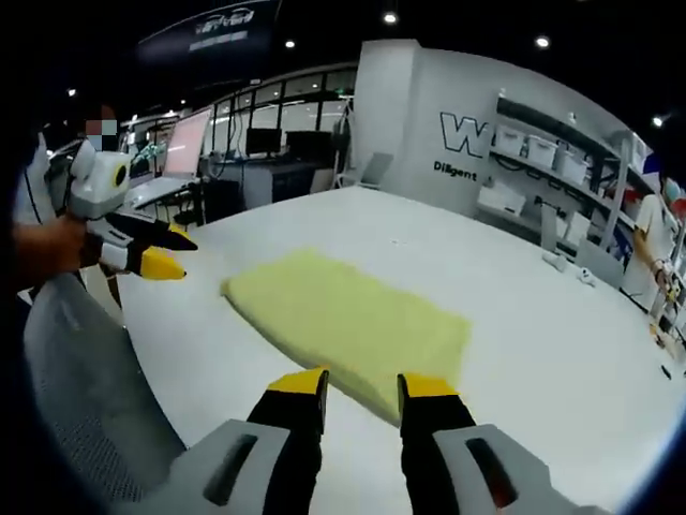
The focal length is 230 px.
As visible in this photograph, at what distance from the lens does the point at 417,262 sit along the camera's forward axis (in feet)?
1.657

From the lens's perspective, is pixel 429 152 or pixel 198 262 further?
pixel 429 152

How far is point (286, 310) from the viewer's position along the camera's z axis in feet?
1.026

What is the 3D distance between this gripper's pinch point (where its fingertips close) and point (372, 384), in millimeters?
103

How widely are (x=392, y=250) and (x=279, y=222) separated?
332 mm

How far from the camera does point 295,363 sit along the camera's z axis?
24.6 cm

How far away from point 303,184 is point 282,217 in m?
1.913

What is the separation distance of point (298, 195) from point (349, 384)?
2.455 meters

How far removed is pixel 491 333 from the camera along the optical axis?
0.322 metres

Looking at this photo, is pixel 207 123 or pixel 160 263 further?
pixel 207 123

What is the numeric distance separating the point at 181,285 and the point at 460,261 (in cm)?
63.0

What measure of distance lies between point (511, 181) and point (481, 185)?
73.6 cm

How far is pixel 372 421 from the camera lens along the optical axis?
194mm

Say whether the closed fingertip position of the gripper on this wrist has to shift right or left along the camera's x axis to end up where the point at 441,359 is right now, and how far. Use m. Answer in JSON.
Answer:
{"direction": "right", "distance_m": 0.100}

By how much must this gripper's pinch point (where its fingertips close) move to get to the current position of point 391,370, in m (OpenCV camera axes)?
(0.032, 0.064, 0.117)

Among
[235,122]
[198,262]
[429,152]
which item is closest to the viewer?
[198,262]

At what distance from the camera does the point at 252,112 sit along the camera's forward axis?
381.7 centimetres

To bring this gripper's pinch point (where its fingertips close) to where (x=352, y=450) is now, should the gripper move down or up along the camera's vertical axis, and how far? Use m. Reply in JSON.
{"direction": "down", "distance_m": 0.114}

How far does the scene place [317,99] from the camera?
10.178 feet

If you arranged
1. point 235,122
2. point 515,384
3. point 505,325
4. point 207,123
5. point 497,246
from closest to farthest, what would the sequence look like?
1. point 515,384
2. point 505,325
3. point 207,123
4. point 497,246
5. point 235,122

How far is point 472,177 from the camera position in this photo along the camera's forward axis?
7.251 feet

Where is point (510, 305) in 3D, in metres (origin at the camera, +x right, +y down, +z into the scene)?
(0.331, 0.077, 0.397)

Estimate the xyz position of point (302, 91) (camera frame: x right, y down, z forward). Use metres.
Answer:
(-0.947, -3.231, 3.140)

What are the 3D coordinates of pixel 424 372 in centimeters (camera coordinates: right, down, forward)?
(8.5, 12.6, 24.6)

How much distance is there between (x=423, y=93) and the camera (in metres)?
2.034

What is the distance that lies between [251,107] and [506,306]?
18.656ft

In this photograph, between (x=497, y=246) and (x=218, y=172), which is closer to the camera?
(x=497, y=246)
